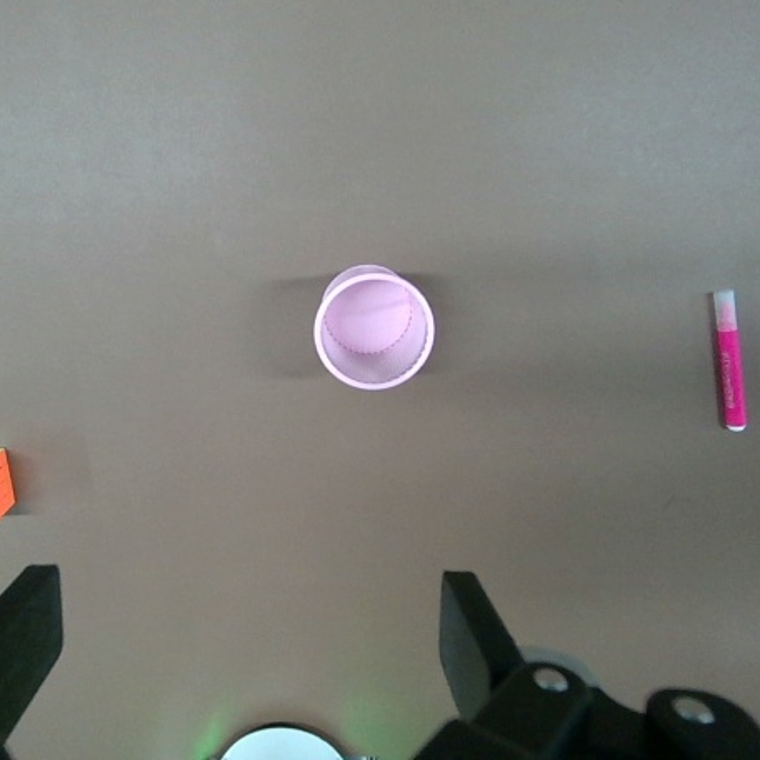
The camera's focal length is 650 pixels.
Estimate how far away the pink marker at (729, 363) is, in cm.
60.0
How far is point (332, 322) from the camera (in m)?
0.580
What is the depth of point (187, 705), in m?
0.699
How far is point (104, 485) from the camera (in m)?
0.637
